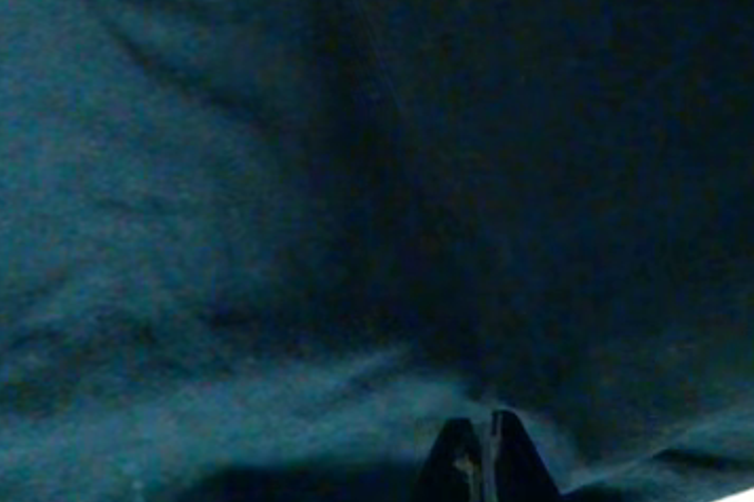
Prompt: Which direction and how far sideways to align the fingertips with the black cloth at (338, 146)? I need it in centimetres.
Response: Probably 2 centimetres left.

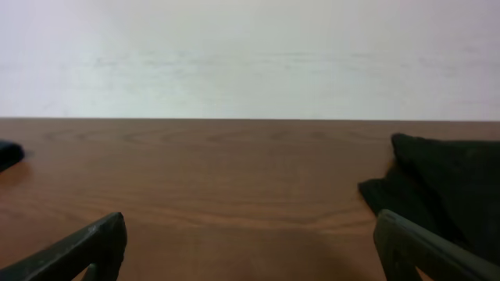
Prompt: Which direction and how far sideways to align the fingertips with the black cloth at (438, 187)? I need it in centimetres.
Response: Probably 25 centimetres right.

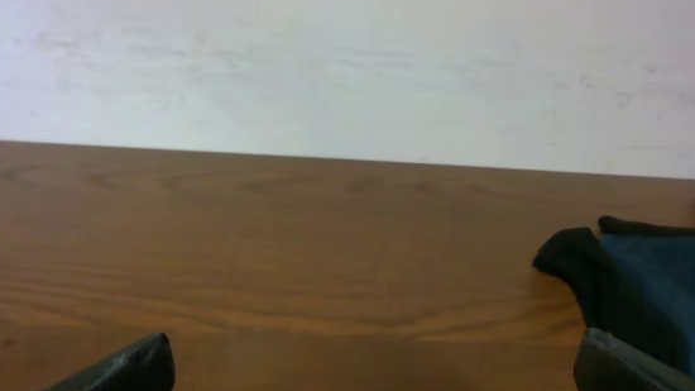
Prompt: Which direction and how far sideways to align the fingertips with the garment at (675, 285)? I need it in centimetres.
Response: Probably 25 centimetres right.

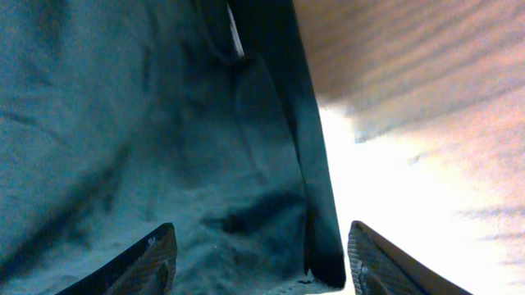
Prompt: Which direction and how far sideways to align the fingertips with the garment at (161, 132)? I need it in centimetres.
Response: Probably 5 centimetres left.

